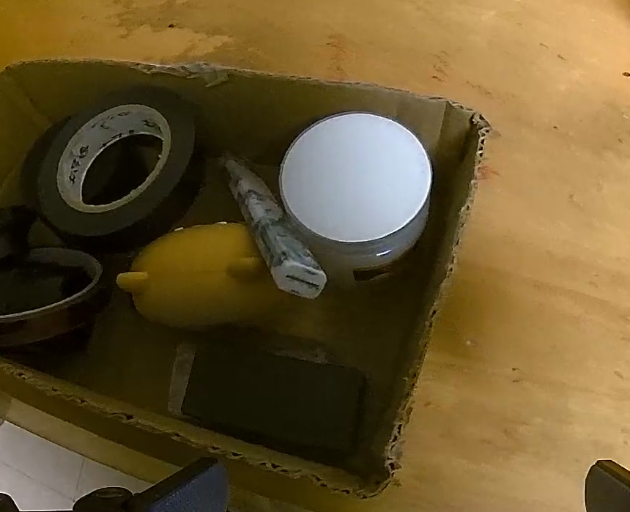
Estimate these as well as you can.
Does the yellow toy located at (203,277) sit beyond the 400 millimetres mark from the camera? nope
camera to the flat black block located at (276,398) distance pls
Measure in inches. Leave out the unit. 8
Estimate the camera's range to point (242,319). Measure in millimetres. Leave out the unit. 208
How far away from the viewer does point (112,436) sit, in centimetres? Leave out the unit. 23
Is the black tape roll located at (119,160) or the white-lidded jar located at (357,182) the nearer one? white-lidded jar
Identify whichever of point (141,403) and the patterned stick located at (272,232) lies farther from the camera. point (141,403)
